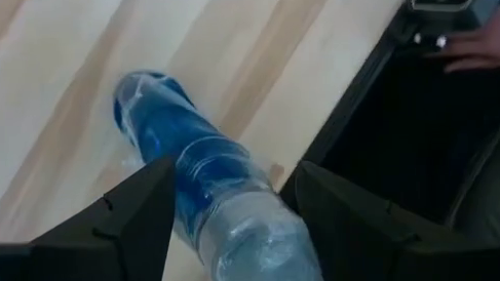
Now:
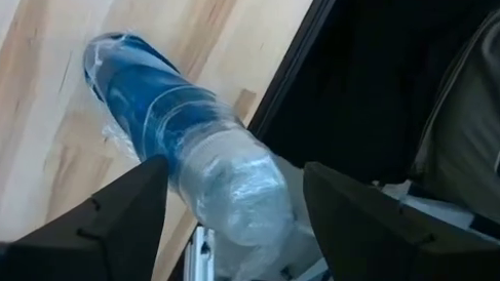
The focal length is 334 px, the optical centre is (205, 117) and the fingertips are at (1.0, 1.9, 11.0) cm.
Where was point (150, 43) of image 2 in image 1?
[186, 91]
